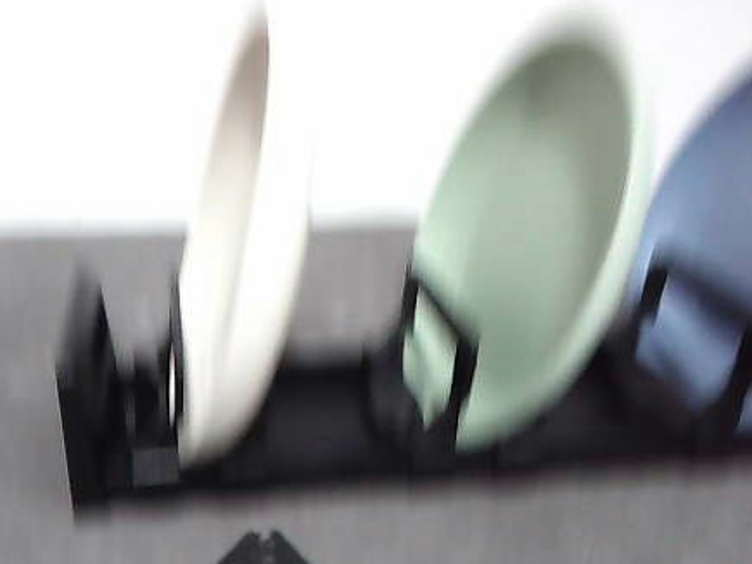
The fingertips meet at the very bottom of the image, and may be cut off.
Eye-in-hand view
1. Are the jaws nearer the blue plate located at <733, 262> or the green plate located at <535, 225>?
The green plate
